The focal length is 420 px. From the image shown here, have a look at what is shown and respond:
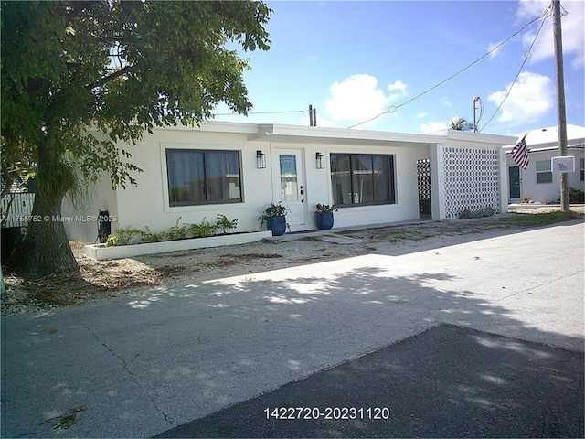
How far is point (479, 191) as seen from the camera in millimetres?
17016

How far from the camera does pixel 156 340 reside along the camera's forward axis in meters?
4.15

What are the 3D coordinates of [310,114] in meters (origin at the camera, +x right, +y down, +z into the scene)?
(1.28, -7.51, 30.33)

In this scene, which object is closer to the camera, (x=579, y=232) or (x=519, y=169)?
(x=579, y=232)

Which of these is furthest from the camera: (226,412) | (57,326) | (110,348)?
(57,326)

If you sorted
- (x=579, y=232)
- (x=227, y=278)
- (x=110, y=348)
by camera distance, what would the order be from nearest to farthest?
(x=110, y=348), (x=227, y=278), (x=579, y=232)

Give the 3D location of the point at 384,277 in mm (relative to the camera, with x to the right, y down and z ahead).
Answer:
(1437, 908, 6609)

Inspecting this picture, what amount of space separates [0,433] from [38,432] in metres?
0.25

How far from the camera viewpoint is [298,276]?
695cm

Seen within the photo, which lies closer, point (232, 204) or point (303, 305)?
point (303, 305)

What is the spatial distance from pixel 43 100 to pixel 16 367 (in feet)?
13.7

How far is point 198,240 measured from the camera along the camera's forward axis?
10523mm

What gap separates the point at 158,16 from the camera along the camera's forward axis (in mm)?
5312

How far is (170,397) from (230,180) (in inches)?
363

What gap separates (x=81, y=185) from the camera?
9.25 m

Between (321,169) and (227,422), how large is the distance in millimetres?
11321

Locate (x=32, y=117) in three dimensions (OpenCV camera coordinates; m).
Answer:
(-3.47, -1.36, 5.64)

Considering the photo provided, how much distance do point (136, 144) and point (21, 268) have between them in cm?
407

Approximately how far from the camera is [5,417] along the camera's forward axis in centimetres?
282

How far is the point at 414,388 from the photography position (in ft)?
9.75

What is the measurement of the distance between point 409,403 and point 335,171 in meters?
11.7

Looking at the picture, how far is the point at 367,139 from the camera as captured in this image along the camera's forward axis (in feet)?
43.6

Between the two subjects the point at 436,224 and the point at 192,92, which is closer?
the point at 192,92
